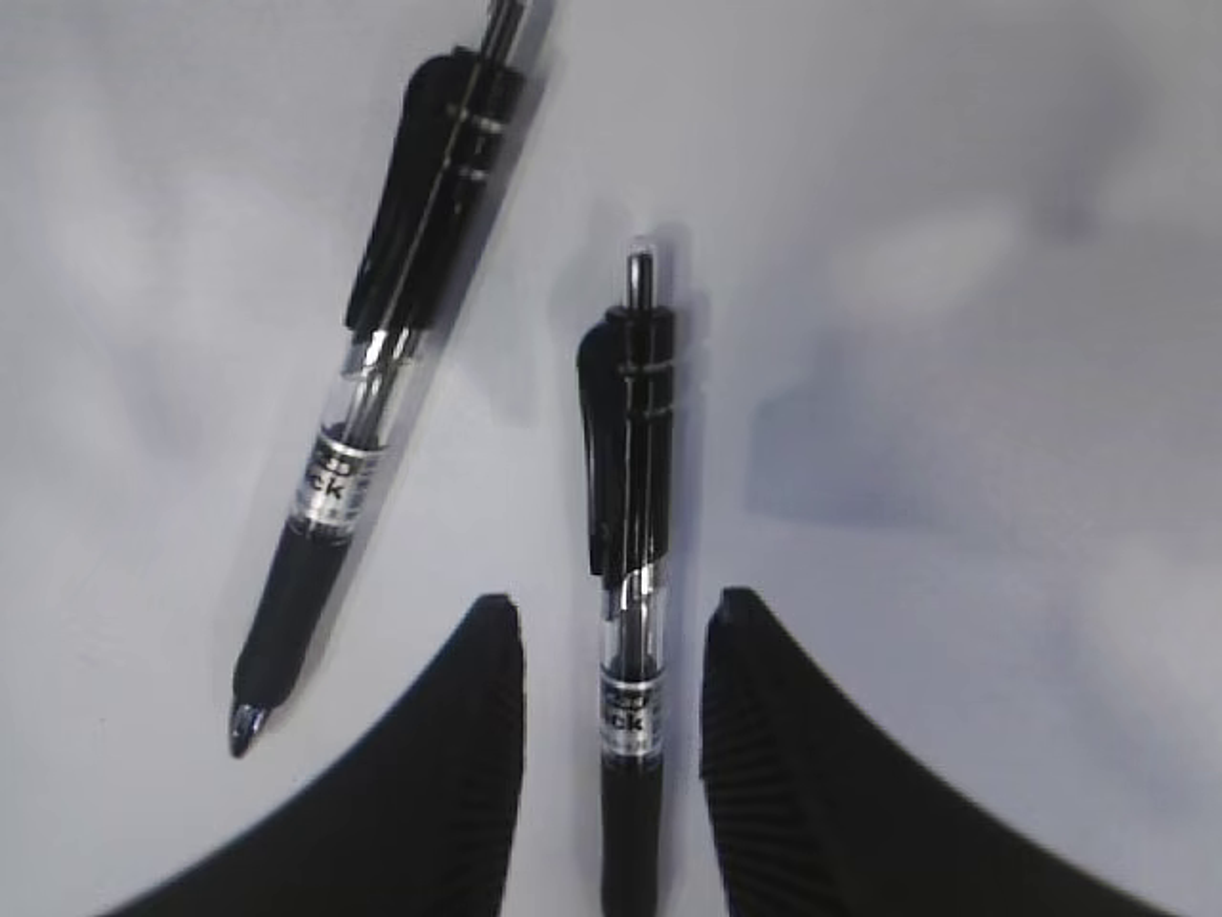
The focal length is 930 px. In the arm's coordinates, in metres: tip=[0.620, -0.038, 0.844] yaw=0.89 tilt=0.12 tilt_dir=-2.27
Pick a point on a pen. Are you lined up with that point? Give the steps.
Pen: pixel (461, 96)
Spot straight below the gripper: (628, 481)
Error right in the image ~ -0.026 m
Error up in the image ~ 0.060 m
Image right, in the arm's axes = (cos(yaw), sin(yaw)) = (cos(0.89), sin(0.89)) = (0.629, 0.777)
Image up, in the arm's axes = (-sin(yaw), cos(yaw)) = (-0.777, 0.629)
Move = error right * image right + error up * image up = -0.026 * (0.629, 0.777) + 0.060 * (-0.777, 0.629) = (-0.063, 0.018) m
Target = tip + move = (0.620, -0.038) + (-0.063, 0.018) = (0.557, -0.020) m
Distance to move = sqrt((-0.063)**2 + 0.018**2) = 0.066 m
Lined up (within 0.02 m)? 0.066 >= 0.02, so no
